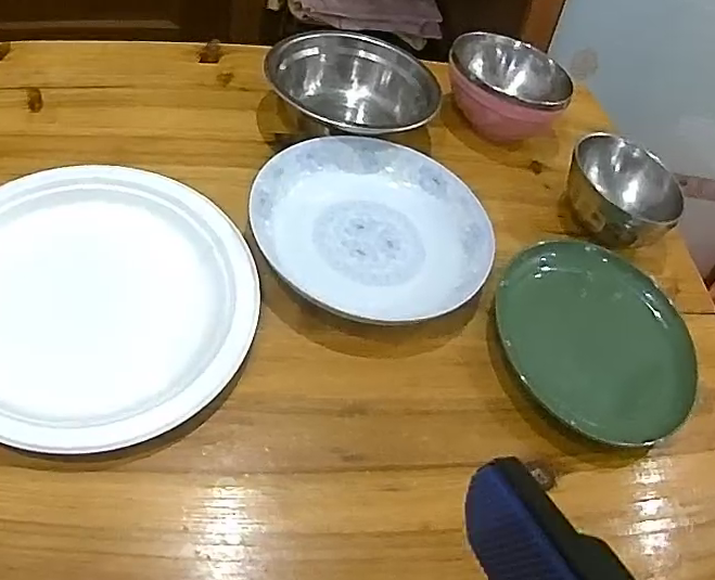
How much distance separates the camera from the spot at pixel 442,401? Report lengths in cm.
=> 42.3
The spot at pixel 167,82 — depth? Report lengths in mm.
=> 575
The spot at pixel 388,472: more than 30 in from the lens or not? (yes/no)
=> no
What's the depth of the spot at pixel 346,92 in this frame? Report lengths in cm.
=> 58.7
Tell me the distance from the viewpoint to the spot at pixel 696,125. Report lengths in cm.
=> 115.4
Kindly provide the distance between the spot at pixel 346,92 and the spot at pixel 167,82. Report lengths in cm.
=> 16.5
